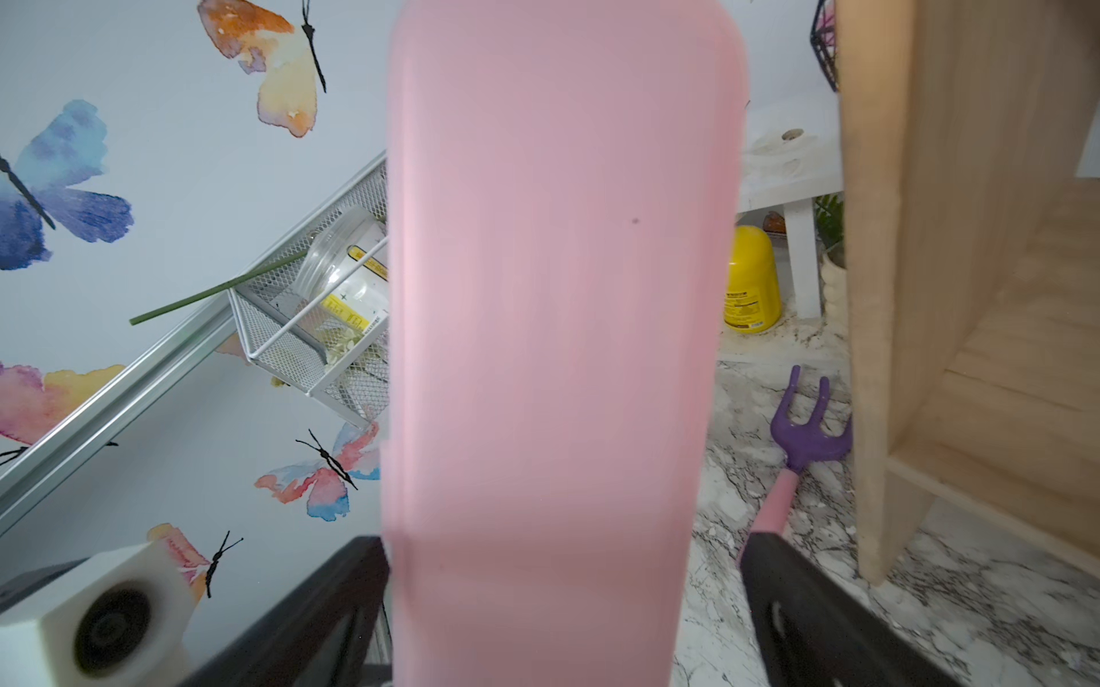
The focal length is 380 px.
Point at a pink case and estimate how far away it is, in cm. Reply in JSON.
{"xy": [567, 110], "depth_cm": 6.8}
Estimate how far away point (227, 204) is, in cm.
36.8
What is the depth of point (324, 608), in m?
0.074
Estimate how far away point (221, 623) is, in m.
0.452
